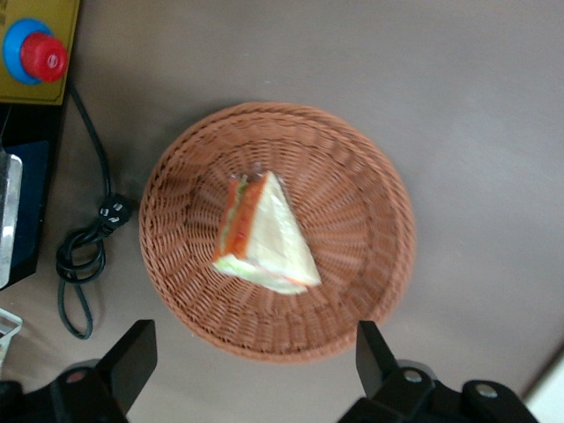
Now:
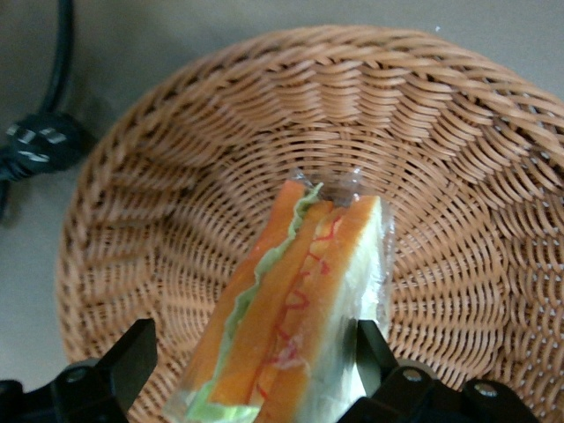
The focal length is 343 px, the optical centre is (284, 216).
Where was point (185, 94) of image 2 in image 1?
[168, 165]
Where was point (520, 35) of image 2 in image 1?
[306, 70]
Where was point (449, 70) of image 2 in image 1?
[264, 113]
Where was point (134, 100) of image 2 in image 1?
[146, 173]
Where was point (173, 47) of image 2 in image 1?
[153, 141]
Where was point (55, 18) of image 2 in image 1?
[94, 151]
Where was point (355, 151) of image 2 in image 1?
[255, 155]
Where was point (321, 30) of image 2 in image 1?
[210, 118]
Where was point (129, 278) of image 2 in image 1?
[179, 259]
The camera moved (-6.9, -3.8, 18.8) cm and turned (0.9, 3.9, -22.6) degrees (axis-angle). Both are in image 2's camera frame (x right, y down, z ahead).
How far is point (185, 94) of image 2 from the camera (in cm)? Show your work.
Match in image 1: (168, 165)
Lens distortion: small
Without the rotation = (168, 165) rotated by (-0.9, -3.9, 22.6) degrees = (171, 123)
Shift in y = 123 - 94 = 29 px
Pixels from centre = 123 - 216 = -93 px
Depth = (focal length * move down - pixels from centre * move ahead) / shift = (343 * (-3.8) - (-93) * 18.8) / 29 = (-1303.4 - (-1748.4)) / 29 = 445 / 29 = 15.3 cm
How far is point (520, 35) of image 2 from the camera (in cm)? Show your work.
Match in image 1: (306, 70)
Lens distortion: small
Without the rotation = (306, 70) rotated by (-0.9, -3.9, 22.6) degrees = (336, 92)
Shift in x = 336 - 520 = -184 px
Pixels from centre = 336 - 284 = 52 px
Depth = (focal length * move right - pixels from centre * move ahead) / shift = (343 * (-6.9) - 52 * 18.8) / (-184) = (-2366.7 - 977.6) / (-184) = -3344.3 / (-184) = 18.2 cm
